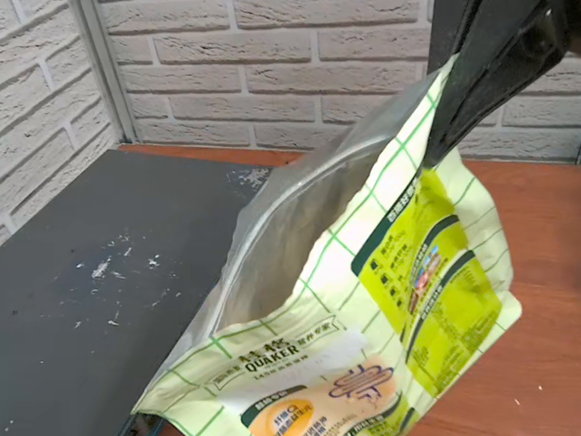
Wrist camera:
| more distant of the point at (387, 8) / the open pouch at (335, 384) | The point at (387, 8). |
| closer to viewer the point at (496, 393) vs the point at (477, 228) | The point at (477, 228). |
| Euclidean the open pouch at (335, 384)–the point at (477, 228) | 4.5 inches. |
